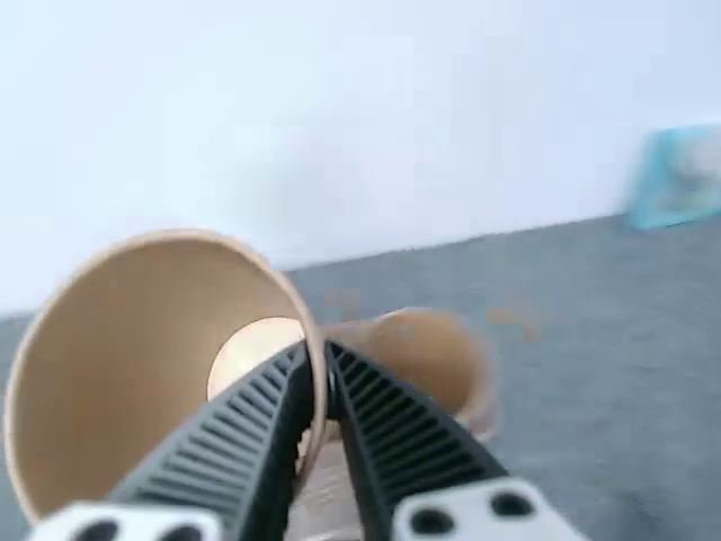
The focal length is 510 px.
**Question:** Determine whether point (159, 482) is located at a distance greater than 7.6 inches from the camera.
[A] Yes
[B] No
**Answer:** B

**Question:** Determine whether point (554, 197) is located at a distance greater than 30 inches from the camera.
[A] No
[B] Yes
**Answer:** A

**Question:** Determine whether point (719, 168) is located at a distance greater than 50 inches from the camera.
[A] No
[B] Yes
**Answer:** A

